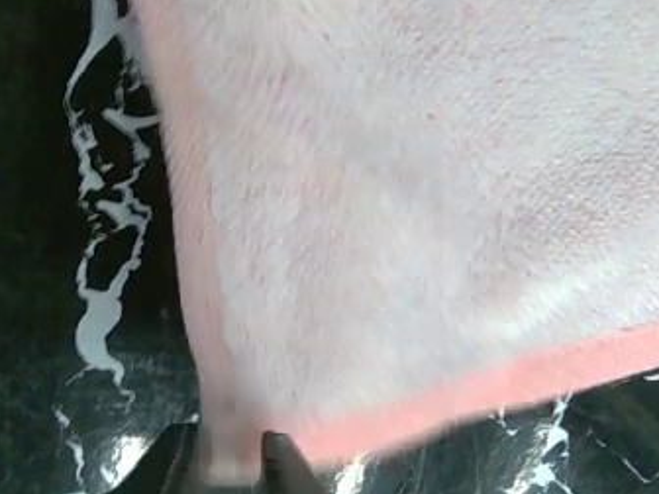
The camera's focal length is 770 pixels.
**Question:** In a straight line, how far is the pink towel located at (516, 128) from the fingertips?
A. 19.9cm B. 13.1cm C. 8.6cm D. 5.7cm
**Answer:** C

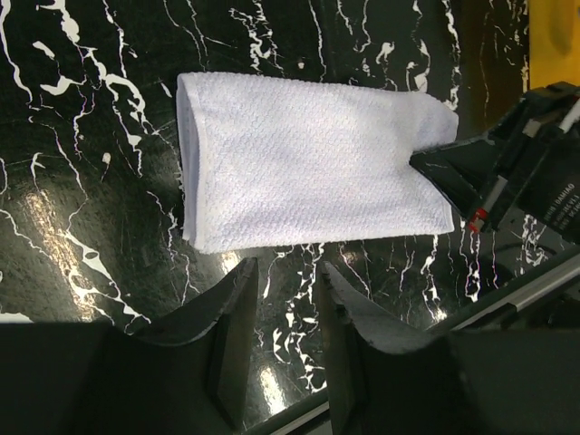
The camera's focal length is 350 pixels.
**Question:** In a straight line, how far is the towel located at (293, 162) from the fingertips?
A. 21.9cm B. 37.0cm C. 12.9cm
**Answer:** C

